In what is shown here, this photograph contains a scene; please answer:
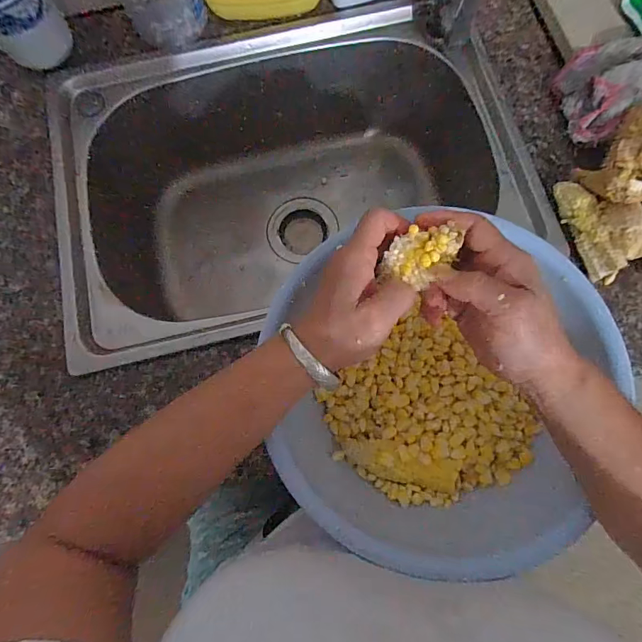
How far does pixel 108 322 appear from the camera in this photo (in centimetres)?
44.1

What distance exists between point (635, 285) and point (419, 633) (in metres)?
0.39

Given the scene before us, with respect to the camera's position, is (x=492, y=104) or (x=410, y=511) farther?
(x=492, y=104)

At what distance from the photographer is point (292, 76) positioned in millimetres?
595

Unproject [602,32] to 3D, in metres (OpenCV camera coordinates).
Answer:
(0.326, -0.334, 0.474)

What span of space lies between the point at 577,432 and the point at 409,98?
0.51 m

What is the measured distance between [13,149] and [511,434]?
0.62m

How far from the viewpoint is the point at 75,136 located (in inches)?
19.39

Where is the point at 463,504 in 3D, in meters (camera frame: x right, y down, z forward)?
(0.121, 0.156, 0.353)

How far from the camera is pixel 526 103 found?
0.48 m

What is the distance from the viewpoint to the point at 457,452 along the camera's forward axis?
0.35m

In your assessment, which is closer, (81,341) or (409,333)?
(409,333)

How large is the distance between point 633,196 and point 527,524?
12.20 inches

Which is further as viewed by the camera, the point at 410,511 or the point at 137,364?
the point at 137,364

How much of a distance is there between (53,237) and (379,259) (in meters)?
0.38

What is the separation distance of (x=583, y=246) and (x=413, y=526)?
32.0 centimetres

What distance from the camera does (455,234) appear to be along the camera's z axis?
268 millimetres

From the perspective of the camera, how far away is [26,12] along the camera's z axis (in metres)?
0.45

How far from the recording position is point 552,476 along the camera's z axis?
343mm

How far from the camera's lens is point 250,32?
0.53 m

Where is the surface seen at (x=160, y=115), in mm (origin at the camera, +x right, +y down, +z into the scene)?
(-215, -276, 555)

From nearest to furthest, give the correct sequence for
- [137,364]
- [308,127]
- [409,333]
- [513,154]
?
[409,333], [137,364], [513,154], [308,127]

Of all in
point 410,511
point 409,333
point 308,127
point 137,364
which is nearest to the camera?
point 410,511
